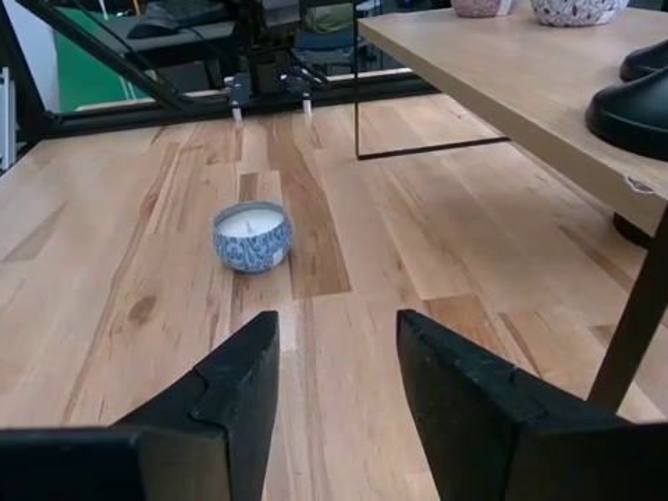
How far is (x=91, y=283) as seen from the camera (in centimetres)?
35.5

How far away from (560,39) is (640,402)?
0.725 feet

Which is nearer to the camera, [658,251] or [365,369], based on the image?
[658,251]

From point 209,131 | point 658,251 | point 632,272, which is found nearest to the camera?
point 658,251

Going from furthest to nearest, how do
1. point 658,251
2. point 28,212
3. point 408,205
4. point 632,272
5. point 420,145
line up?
point 420,145 > point 28,212 > point 408,205 > point 632,272 > point 658,251

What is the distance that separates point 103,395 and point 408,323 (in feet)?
0.766

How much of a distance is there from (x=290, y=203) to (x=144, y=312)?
18.2 centimetres

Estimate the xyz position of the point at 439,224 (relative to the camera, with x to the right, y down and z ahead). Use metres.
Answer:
(0.090, -0.022, 0.400)

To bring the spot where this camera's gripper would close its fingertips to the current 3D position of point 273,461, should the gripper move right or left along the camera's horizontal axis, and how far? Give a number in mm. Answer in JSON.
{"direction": "left", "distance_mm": 33}

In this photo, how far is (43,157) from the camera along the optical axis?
0.601 metres

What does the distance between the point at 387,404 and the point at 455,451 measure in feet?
0.591

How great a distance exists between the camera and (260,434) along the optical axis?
0.080 metres

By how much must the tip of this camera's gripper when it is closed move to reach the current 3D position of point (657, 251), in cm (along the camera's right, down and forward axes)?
(8.3, -1.8, 1.6)

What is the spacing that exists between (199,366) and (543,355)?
0.824 feet

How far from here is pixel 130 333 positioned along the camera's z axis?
305 millimetres

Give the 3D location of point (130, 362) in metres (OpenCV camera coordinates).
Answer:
(-0.131, 0.072, 0.281)

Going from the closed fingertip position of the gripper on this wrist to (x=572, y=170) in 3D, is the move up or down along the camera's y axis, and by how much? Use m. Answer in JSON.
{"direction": "up", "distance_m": 0.045}

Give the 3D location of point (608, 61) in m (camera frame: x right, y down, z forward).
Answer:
(0.142, -0.098, 0.243)

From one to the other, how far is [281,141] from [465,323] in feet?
1.252

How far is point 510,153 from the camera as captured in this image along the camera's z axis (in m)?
0.516

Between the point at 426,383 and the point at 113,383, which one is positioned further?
the point at 113,383

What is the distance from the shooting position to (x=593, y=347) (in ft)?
0.913

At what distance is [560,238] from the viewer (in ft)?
1.228

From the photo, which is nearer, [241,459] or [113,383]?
[241,459]

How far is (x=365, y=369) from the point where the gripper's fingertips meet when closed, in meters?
0.170

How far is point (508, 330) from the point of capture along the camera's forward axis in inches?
11.49

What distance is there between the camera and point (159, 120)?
0.686m
